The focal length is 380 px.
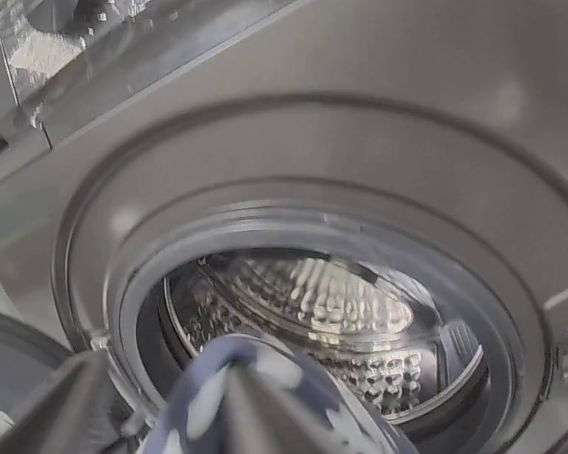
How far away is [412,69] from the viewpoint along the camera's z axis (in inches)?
6.62

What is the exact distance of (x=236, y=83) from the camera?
186 millimetres

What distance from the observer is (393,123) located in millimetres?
186

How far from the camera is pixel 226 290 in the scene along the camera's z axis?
0.666 meters

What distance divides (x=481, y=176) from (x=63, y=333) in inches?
15.29

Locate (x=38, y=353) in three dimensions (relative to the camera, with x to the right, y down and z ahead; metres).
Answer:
(-0.215, 0.128, 0.302)

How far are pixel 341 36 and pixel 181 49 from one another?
0.268 ft

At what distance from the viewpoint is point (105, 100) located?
20.4 centimetres

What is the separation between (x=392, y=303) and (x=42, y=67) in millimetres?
562

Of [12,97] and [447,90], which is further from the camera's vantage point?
[12,97]

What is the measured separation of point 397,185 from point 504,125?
6.0 cm

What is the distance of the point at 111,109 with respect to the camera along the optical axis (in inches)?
8.18

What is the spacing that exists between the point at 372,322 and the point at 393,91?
0.490 metres

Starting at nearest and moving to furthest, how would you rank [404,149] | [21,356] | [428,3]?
1. [428,3]
2. [404,149]
3. [21,356]

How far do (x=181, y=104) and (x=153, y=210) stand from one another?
87mm

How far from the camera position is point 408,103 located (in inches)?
6.98

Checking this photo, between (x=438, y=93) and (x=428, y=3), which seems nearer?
(x=428, y=3)

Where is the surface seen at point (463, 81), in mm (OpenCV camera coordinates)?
(84, -61, 166)

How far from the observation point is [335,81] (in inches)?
7.01

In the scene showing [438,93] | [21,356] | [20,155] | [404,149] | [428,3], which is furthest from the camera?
[21,356]

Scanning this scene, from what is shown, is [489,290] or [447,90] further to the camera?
[489,290]

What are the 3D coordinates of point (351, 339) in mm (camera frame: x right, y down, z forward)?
(107, 171, 606)

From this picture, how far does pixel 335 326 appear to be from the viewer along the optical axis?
0.615 metres
